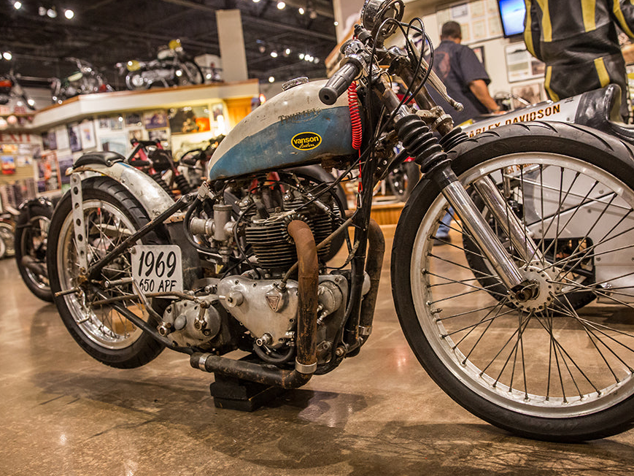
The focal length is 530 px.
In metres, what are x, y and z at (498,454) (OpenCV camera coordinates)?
(0.48, 0.57, 1.40)

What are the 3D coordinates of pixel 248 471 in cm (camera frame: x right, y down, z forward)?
(-19, 64, 150)

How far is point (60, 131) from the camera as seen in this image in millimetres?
12528

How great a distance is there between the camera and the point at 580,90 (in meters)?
2.75

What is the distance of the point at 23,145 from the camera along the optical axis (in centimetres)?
1297

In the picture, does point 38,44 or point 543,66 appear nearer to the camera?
point 543,66

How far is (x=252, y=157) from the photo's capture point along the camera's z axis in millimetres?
1691

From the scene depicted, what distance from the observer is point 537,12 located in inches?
116

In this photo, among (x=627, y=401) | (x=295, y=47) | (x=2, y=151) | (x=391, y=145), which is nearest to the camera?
(x=627, y=401)

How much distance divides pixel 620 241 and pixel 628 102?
1.13m

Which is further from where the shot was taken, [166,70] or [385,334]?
[166,70]

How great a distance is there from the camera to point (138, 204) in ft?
7.35

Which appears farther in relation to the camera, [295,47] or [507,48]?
[295,47]

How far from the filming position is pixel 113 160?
2.41 m

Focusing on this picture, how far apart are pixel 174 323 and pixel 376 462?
34.3 inches

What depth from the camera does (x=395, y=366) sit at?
220cm

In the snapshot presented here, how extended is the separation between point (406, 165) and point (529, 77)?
1816 mm

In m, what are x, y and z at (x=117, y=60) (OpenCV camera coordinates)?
(-7.10, -6.34, 19.31)

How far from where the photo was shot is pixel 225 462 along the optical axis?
1569 millimetres

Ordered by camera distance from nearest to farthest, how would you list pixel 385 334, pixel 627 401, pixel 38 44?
pixel 627 401, pixel 385 334, pixel 38 44

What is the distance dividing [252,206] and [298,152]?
29 centimetres

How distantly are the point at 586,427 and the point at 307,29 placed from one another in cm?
1675

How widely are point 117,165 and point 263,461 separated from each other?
4.67 feet
